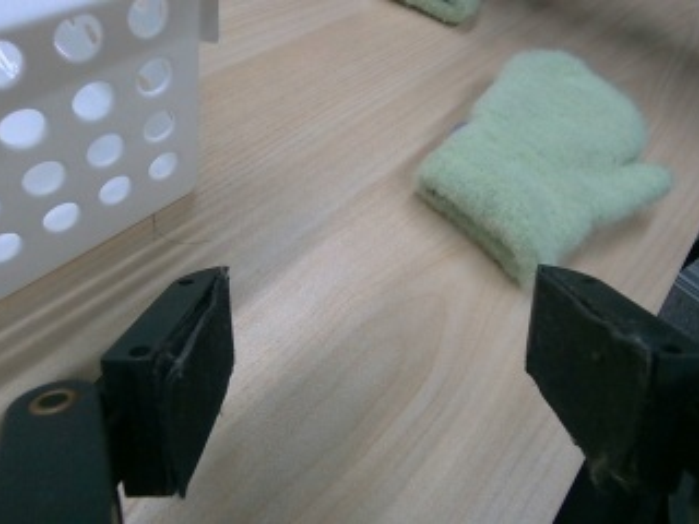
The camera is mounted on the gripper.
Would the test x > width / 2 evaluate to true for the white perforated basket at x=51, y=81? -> no
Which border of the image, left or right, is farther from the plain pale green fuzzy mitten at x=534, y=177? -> left
